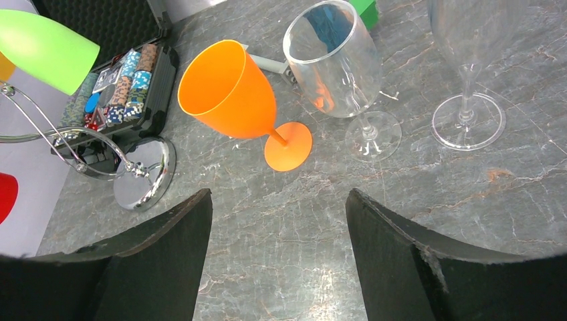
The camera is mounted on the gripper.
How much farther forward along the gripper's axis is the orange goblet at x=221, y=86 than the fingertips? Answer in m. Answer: 0.184m.
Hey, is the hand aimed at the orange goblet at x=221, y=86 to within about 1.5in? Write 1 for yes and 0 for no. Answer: 0
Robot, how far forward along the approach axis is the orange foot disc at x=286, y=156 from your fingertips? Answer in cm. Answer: 17.5cm.
